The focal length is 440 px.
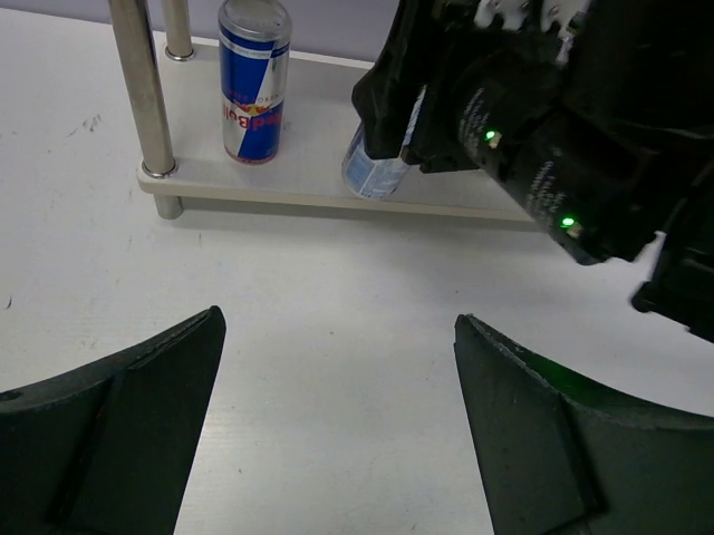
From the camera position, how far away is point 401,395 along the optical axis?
408 millimetres

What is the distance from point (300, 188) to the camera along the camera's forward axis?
0.41m

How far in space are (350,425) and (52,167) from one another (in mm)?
390

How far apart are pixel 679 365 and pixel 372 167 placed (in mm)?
444

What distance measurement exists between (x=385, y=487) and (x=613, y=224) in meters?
0.29

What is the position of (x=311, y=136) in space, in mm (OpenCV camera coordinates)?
(-45, -138, 450)

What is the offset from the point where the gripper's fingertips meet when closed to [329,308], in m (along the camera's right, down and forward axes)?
(-0.019, 0.020, 0.284)

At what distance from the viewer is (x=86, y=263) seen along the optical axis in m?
0.40

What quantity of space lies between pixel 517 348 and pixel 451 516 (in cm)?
32.1

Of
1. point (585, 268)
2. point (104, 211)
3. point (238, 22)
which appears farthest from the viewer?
point (585, 268)

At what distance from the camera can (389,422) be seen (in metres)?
0.39

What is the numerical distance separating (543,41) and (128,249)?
38.0 centimetres

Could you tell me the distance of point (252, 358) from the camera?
39.2 cm

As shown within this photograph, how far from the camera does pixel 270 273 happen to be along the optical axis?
43.6cm

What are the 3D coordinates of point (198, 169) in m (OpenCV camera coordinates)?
(-0.144, -0.092, 0.397)

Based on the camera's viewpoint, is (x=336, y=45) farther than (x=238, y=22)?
Yes

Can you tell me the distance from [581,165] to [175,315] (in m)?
0.35

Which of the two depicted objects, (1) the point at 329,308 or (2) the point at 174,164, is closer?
(2) the point at 174,164

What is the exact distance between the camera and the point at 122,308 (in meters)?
0.39

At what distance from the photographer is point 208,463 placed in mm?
344

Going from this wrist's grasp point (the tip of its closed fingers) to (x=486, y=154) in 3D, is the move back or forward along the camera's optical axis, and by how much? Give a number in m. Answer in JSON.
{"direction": "forward", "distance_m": 0.060}

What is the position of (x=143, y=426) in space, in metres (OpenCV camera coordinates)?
(-0.046, 0.034, 0.094)

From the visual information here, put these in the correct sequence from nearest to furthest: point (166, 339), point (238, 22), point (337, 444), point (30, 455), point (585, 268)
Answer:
point (30, 455), point (166, 339), point (238, 22), point (337, 444), point (585, 268)

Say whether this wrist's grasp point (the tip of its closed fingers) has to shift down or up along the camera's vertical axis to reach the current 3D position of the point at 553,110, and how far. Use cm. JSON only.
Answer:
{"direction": "up", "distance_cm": 8.6}

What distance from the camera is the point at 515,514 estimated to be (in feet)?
0.31

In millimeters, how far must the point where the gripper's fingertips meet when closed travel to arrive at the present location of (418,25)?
151

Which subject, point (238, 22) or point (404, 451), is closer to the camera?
point (238, 22)
